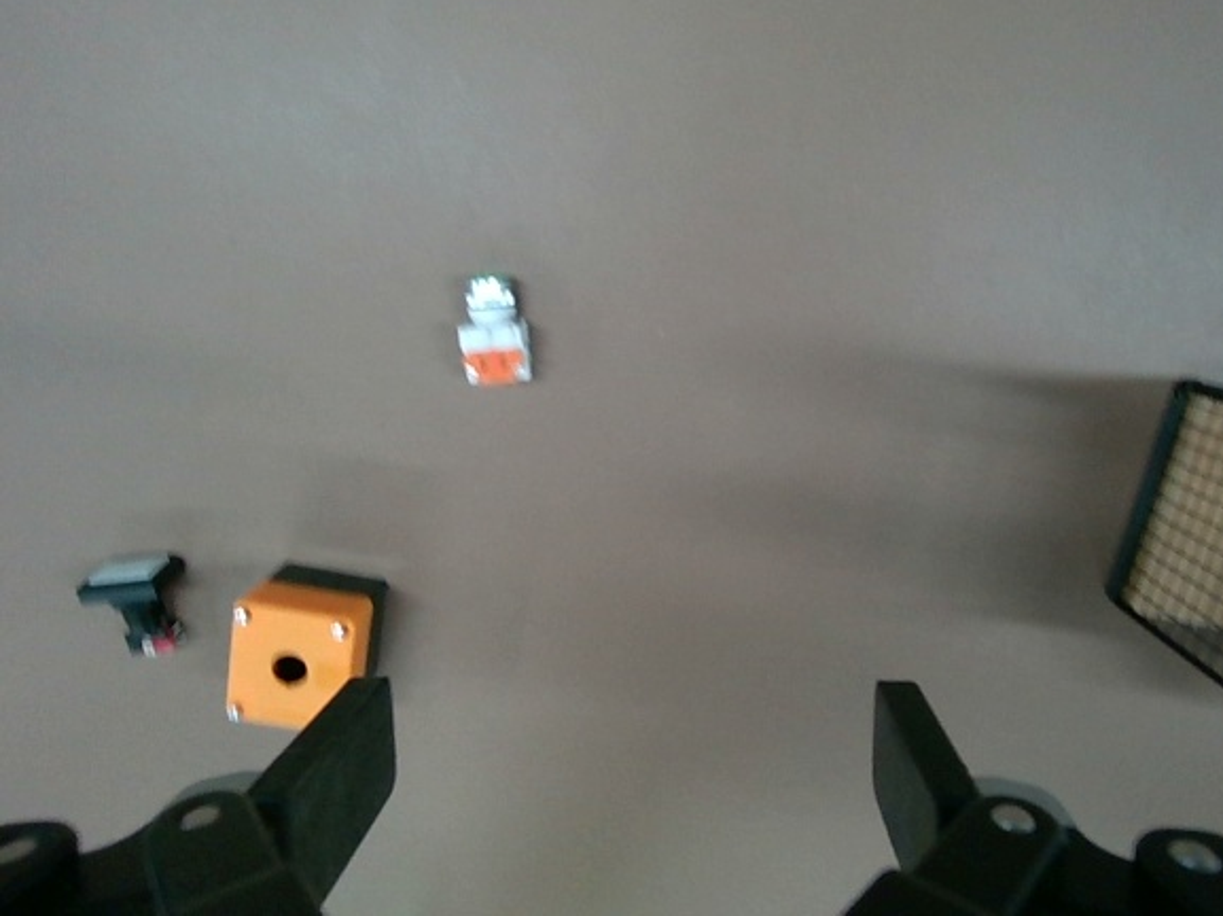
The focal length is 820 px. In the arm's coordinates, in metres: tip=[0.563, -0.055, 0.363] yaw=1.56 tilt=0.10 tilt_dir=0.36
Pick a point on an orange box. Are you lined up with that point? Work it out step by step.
Orange box: pixel (308, 628)
Spot straight below the gripper: (647, 409)
Offset right in the image: about -0.206 m
Offset up in the image: about -0.116 m
Image right, in the arm's axes = (cos(yaw), sin(yaw)) = (cos(1.56), sin(1.56)) = (0.011, 1.000)
Image up, in the arm's axes = (-sin(yaw), cos(yaw)) = (-1.000, 0.011)
Move = offset right * image right + offset up * image up = -0.206 * (0.011, 1.000) + (-0.116) * (-1.000, 0.011) = (0.114, -0.207) m
New position = tip + move = (0.563, -0.055) + (0.114, -0.207) = (0.677, -0.262) m
Length of the move = sqrt(0.114^2 + (-0.207)^2) = 0.236 m
Lined up (within 0.02 m)? 0.236 >= 0.02, so no
